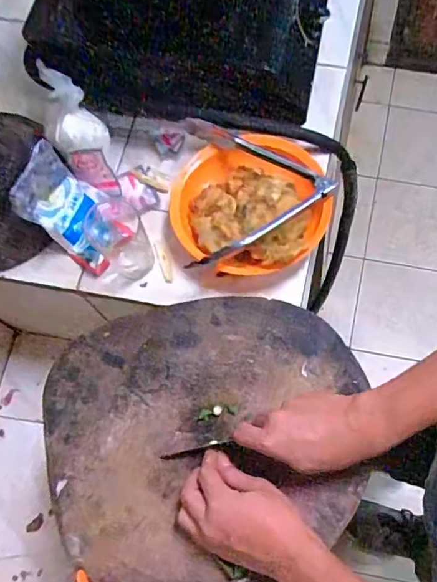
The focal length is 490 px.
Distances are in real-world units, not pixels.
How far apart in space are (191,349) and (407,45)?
4.808ft

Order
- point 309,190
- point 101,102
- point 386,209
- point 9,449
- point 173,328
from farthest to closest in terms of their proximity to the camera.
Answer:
1. point 386,209
2. point 9,449
3. point 101,102
4. point 309,190
5. point 173,328

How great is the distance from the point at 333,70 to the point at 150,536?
70.8 centimetres

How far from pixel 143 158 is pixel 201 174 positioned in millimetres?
102

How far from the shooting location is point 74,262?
70.6cm

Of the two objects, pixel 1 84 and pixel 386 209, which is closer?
pixel 1 84

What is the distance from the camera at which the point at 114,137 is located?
786 mm

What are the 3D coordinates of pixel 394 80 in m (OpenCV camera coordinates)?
(0.587, -0.687, 1.662)

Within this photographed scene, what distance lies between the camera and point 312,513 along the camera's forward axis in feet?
1.585

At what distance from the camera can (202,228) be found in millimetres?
663

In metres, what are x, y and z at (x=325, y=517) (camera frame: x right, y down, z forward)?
(0.111, 0.236, 0.479)

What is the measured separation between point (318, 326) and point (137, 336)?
212 millimetres

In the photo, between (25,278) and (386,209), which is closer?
(25,278)

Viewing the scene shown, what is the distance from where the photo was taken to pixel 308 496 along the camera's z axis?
49.1cm

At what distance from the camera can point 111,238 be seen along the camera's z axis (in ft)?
2.291

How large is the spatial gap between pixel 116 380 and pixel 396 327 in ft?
3.391

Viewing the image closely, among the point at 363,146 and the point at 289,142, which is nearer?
the point at 289,142

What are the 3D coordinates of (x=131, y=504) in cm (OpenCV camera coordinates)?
(-9.1, 22.9, 52.1)

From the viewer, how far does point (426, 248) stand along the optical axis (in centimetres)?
147.5

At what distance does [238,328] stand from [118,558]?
276 millimetres

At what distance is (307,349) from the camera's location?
56.0 centimetres

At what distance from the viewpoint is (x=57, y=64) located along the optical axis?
0.739 metres

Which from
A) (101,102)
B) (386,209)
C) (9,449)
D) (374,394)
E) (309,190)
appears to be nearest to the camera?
(374,394)
